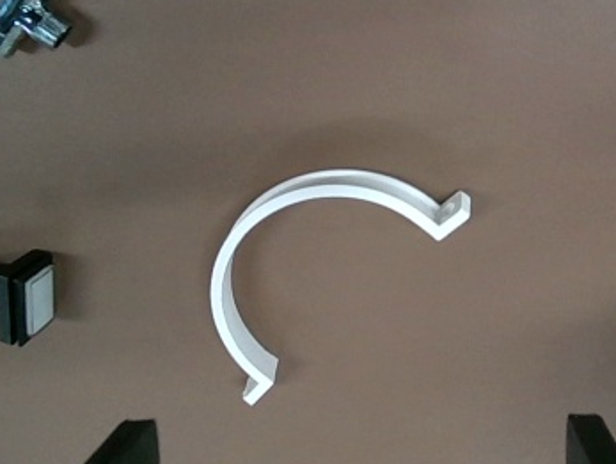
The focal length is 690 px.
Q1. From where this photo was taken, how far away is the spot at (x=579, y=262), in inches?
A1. Approximately 16.4 in

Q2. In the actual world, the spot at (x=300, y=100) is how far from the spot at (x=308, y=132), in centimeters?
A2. Approximately 1.9 cm

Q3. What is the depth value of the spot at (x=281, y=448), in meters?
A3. Approximately 0.511 m

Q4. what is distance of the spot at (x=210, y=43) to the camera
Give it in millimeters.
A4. Approximately 380 mm

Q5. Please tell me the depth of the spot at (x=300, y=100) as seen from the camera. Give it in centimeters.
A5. Approximately 38.9 cm

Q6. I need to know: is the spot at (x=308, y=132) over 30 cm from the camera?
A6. Yes

